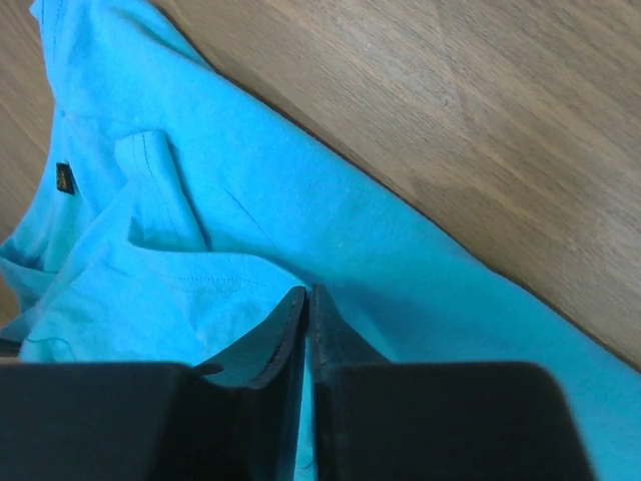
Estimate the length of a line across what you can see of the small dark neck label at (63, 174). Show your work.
True size ≈ 1.6 cm
Edge pixels: (62, 164), (66, 192)
Size in pixels = √((66 − 62)² + (192 − 164)²) = 28 px
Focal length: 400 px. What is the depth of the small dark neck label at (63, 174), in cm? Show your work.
Depth = focal length × true size / size in pixels = 400 × 1.6 / 28 = 22.9 cm
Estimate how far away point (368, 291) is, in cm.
15.9
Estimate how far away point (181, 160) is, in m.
0.18
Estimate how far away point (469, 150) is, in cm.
13.7
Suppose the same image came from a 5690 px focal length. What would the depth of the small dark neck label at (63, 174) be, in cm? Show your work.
Depth = focal length × true size / size in pixels = 5690 × 1.6 / 28 = 325.1 cm
